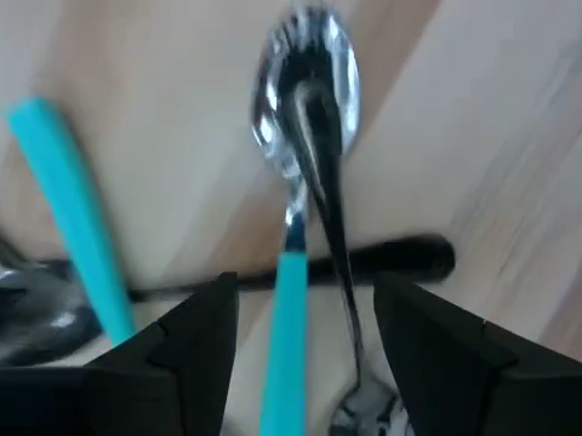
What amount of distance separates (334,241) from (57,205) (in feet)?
0.361

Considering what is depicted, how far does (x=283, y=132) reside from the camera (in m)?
0.143

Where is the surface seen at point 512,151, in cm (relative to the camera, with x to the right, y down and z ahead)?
(8.0, -2.4, 14.6)

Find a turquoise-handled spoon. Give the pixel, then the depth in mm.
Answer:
(291, 303), 147 mm

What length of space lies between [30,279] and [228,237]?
8.2 centimetres

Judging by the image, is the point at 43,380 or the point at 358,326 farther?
the point at 358,326

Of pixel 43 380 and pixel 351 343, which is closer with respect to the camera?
pixel 43 380

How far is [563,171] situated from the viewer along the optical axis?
0.477 feet

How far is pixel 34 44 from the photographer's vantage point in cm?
15.7

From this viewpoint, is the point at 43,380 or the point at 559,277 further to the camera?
the point at 559,277

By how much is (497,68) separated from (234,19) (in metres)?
0.098

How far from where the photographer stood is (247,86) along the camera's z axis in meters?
0.152

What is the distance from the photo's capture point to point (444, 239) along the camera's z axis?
0.497ft

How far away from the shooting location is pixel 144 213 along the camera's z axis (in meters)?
0.161

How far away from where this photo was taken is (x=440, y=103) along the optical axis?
0.481ft

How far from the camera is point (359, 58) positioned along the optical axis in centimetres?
14.7

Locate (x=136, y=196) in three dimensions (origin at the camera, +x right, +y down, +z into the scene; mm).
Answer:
(-64, -9, 160)

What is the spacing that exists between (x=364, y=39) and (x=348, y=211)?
6.4 cm

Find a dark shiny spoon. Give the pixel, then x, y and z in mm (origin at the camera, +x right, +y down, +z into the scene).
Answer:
[330,206], at (14, -4, 146)
